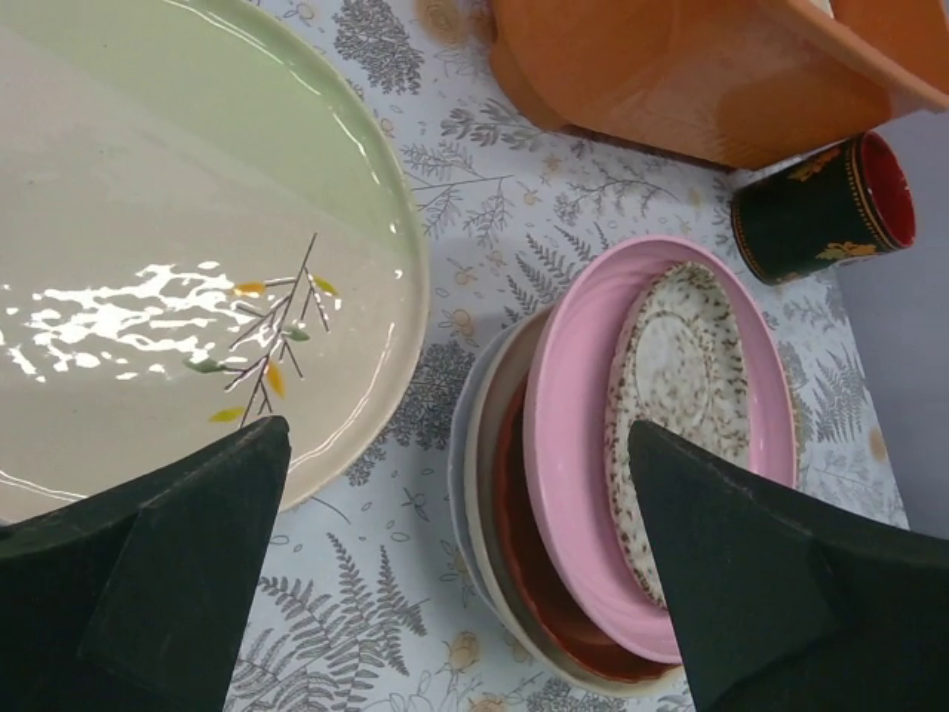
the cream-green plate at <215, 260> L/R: Left
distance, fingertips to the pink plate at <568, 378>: 12.3 cm
